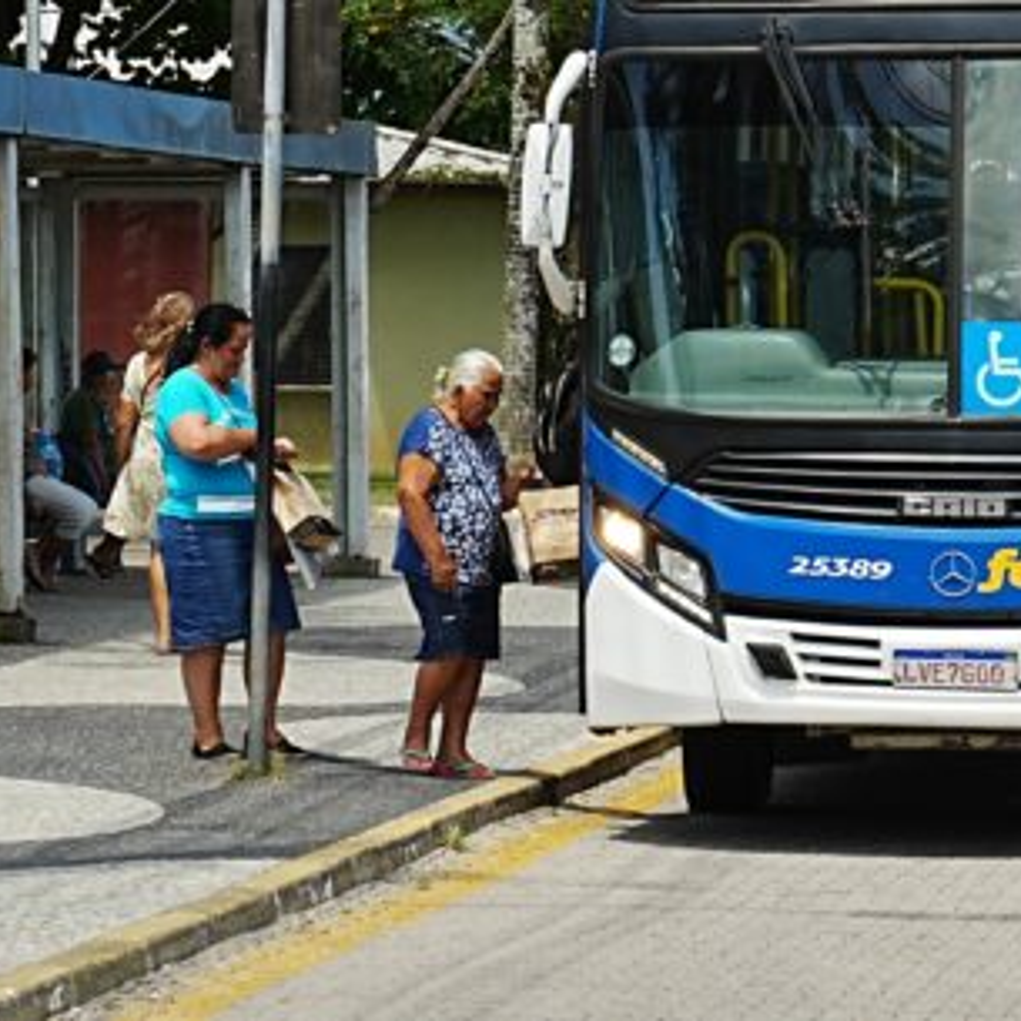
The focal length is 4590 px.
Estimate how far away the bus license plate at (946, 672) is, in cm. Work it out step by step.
Edge pixels: (889, 667), (1018, 672)
Real span ≈ 37.7 cm
Span in the image = √((1018 − 889)² + (672 − 667)²) = 129 px
Distance from the camera = focal length × real span ÷ span in the image = 4590 × 37.7 ÷ 129 = 1341.4 cm
